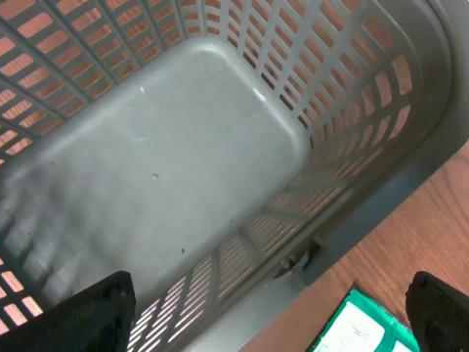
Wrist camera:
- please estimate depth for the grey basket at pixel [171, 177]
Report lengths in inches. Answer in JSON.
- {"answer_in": 16.0}
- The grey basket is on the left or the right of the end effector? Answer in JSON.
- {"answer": "left"}
